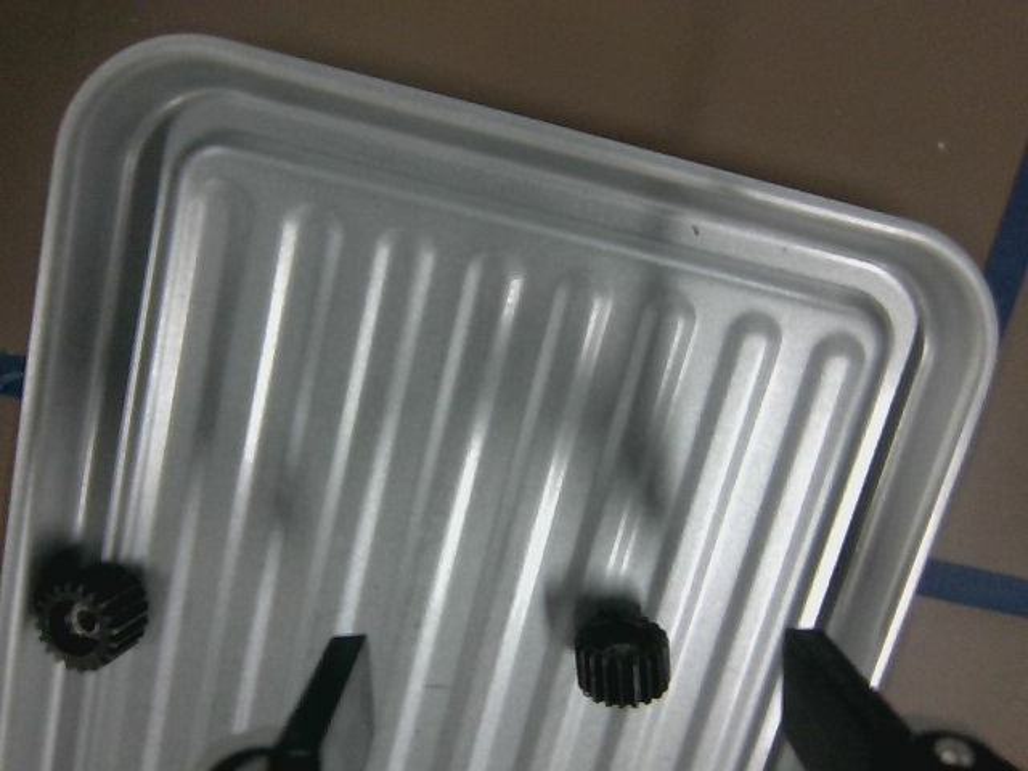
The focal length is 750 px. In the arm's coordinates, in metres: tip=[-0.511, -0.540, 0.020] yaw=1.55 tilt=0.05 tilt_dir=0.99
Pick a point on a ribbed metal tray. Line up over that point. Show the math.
Ribbed metal tray: at (426, 373)
Spot straight below the gripper: (562, 611)
Offset right in the picture: about -0.030 m
Offset up in the picture: about 0.059 m
Picture right, in the arm's axes = (cos(yaw), sin(yaw)) = (cos(1.55), sin(1.55)) = (0.021, 1.000)
Picture up, in the arm's axes = (-sin(yaw), cos(yaw)) = (-1.000, 0.021)
Move = offset right * picture right + offset up * picture up = -0.030 * (0.021, 1.000) + 0.059 * (-1.000, 0.021) = (-0.060, -0.029) m
New position = tip + move = (-0.511, -0.540) + (-0.060, -0.029) = (-0.571, -0.569) m
Distance to move = sqrt((-0.060)^2 + (-0.029)^2) = 0.067 m
Lined up already (within 0.02 m)? 0.067 >= 0.02, so no
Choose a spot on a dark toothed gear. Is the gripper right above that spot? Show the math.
Dark toothed gear: at (90, 609)
Spot straight below the gripper: (562, 611)
Offset right in the picture: about -0.105 m
Offset up in the picture: about 0.010 m
Picture right, in the arm's axes = (cos(yaw), sin(yaw)) = (cos(1.55), sin(1.55)) = (0.021, 1.000)
Picture up, in the arm's axes = (-sin(yaw), cos(yaw)) = (-1.000, 0.021)
Move = offset right * picture right + offset up * picture up = -0.105 * (0.021, 1.000) + 0.010 * (-1.000, 0.021) = (-0.012, -0.105) m
New position = tip + move = (-0.511, -0.540) + (-0.012, -0.105) = (-0.523, -0.645) m
Distance to move = sqrt((-0.012)^2 + (-0.105)^2) = 0.106 m
Lined up (within 0.02 m)? 0.106 >= 0.02, so no
